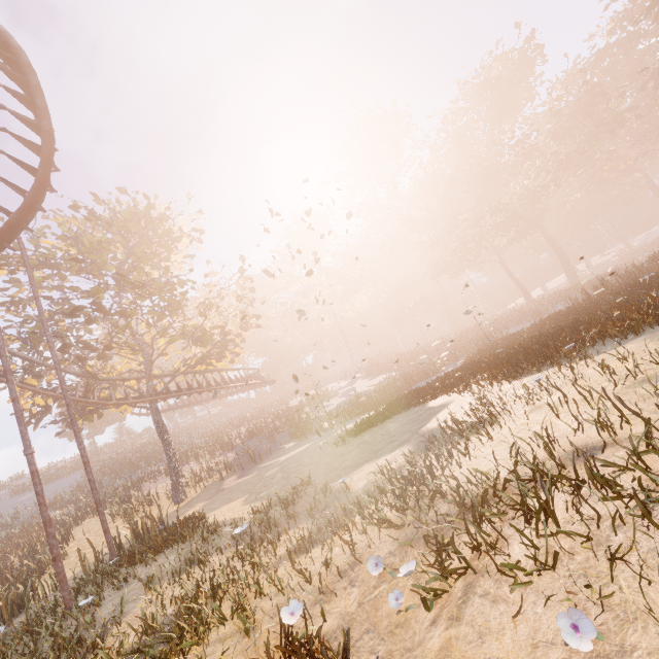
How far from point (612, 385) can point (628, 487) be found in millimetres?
2214

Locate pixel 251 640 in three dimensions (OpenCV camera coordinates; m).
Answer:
(-0.90, 3.62, 3.83)

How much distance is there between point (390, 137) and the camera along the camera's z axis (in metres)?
52.0

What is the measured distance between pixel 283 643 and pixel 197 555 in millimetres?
4422

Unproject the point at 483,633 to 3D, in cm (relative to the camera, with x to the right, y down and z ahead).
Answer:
(119, 236, 255)

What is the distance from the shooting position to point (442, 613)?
308 cm

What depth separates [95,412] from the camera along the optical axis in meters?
21.2

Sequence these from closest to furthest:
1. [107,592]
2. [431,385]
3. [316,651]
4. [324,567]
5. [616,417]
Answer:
[316,651], [616,417], [324,567], [107,592], [431,385]

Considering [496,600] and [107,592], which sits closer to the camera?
[496,600]

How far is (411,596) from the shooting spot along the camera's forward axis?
11.5ft

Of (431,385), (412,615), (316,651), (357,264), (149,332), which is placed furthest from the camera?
(357,264)

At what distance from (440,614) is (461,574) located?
445 millimetres

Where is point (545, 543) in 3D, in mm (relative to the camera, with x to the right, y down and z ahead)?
(1817, 1800, 2775)

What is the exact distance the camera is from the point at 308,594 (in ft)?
13.6

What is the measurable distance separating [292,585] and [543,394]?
16.2ft

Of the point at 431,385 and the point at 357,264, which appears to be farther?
the point at 357,264

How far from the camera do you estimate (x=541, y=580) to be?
8.54 feet

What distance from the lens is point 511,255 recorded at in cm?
7312

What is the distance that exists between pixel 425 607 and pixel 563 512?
1528 mm

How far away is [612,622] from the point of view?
2.11 m

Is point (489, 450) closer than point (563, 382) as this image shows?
Yes

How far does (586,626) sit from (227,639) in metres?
3.66

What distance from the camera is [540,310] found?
33344 mm
